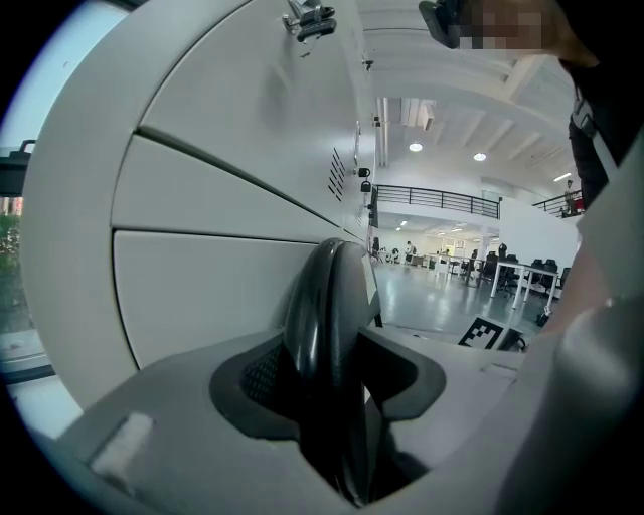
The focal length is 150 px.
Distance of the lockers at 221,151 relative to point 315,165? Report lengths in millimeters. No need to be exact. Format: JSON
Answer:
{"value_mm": 99}
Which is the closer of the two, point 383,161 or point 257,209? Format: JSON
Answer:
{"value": "point 257,209"}
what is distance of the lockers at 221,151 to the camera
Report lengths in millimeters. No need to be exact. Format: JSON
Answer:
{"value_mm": 50}
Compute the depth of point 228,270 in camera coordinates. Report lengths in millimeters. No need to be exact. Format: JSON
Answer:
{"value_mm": 66}
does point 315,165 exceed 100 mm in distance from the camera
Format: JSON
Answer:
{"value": true}
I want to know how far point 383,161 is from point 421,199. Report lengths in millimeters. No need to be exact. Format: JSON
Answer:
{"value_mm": 2494}
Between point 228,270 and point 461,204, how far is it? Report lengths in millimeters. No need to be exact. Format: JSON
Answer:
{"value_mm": 8565}
